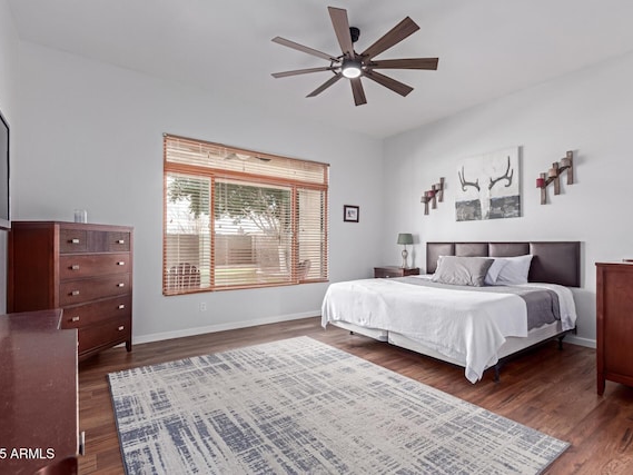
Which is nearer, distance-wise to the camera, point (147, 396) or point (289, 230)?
point (147, 396)

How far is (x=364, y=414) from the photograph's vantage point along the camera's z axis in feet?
7.66

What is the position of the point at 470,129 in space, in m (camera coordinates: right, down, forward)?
(2.19, -1.54, 4.91)

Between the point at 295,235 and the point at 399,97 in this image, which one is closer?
the point at 399,97

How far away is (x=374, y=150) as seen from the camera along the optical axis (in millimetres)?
6295

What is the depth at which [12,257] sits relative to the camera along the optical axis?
2.96m

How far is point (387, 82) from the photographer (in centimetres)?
328

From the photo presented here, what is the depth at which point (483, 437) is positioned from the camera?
2.02 metres

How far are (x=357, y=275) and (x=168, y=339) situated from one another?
123 inches

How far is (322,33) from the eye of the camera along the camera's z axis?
3.20 metres

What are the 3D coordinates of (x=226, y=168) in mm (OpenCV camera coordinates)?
(-1181, -912, 4698)

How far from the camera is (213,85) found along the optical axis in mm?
4317

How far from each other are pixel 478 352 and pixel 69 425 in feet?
8.66

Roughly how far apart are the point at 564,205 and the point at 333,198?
3158 millimetres

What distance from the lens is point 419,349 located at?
10.3ft

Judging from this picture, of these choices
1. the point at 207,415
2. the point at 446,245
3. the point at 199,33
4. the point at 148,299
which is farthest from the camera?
the point at 446,245

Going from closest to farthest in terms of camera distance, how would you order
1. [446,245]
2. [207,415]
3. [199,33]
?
[207,415], [199,33], [446,245]

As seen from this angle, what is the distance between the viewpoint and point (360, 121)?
552cm

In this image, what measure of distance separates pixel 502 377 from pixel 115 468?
284 cm

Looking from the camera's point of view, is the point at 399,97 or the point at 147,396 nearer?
the point at 147,396

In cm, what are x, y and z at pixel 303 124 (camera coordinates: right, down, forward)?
(-19, -173, 537)

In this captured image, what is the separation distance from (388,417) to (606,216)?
10.7 feet

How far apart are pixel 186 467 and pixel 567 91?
5.01 m
